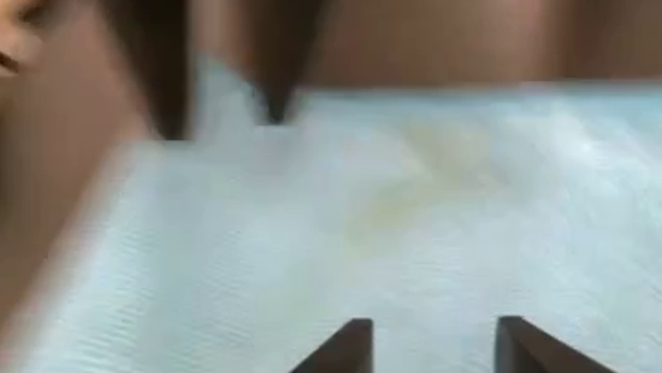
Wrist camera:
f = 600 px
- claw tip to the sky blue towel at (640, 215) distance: 90 millimeters
